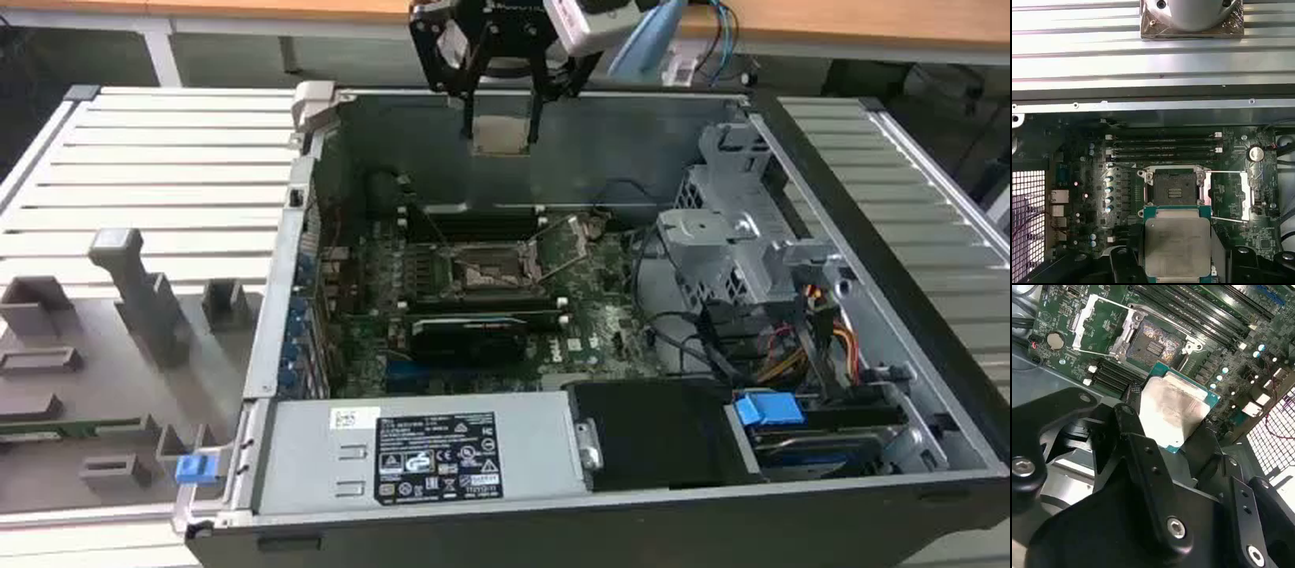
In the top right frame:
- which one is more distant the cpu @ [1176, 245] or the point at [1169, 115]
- the point at [1169, 115]
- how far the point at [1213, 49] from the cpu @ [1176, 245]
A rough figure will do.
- around 31 centimetres
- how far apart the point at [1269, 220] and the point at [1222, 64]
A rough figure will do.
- around 24 centimetres
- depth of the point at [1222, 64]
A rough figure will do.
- around 36 centimetres
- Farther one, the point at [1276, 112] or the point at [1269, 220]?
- the point at [1269, 220]
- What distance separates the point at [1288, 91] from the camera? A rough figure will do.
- around 18 centimetres
